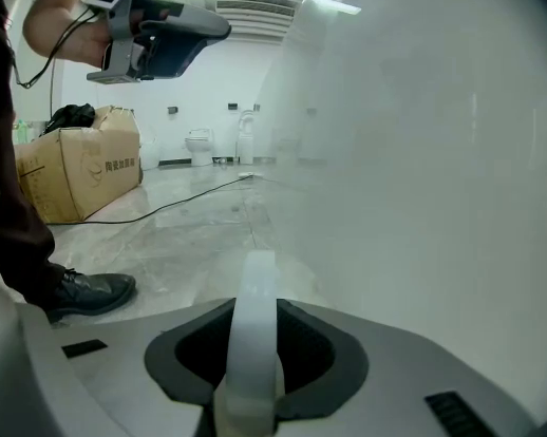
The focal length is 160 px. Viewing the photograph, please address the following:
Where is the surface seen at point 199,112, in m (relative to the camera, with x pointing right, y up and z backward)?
(-1.370, 2.026, -2.516)

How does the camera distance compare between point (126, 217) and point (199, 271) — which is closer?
point (199, 271)

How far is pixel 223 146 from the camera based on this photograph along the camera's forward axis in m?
2.89

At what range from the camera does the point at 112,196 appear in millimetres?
685

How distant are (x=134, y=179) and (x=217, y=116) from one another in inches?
91.90

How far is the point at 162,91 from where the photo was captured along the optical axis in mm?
2139

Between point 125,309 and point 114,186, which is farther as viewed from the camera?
point 114,186

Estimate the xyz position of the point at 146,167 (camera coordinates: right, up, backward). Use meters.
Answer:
(-2.138, 0.888, -2.171)

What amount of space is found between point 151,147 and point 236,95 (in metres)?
1.84

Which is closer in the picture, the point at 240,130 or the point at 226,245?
the point at 226,245

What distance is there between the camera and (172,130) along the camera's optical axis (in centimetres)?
250.8

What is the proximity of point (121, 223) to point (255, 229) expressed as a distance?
0.53 metres

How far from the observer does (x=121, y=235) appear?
1.289 ft

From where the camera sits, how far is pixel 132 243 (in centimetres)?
36.8

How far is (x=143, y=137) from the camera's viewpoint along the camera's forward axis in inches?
93.54

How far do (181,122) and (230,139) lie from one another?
1.03 meters

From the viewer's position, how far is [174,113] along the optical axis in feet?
7.86
